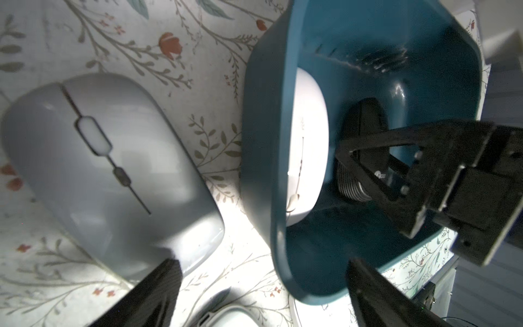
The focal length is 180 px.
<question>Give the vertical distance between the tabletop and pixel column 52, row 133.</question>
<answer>1.9 cm.</answer>
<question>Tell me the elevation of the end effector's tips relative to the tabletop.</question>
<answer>4.8 cm.</answer>
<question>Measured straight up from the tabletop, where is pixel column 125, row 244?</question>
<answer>2.3 cm.</answer>
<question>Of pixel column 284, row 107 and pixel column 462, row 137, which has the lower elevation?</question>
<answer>Pixel column 284, row 107.</answer>
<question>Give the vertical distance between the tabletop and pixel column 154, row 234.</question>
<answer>2.4 cm.</answer>
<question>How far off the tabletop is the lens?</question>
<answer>12.0 cm.</answer>
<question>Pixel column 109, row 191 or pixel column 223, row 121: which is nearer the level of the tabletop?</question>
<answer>Pixel column 223, row 121.</answer>
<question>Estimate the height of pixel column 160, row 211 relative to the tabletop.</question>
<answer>2.4 cm.</answer>
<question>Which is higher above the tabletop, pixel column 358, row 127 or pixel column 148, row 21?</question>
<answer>Pixel column 358, row 127.</answer>
